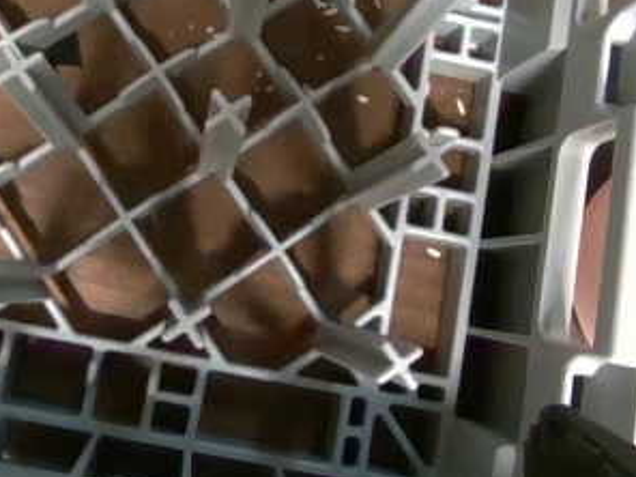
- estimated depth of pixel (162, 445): 23.8 cm.
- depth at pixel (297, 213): 26.2 cm.
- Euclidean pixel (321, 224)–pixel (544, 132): 8.2 cm.
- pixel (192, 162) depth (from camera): 25.4 cm.
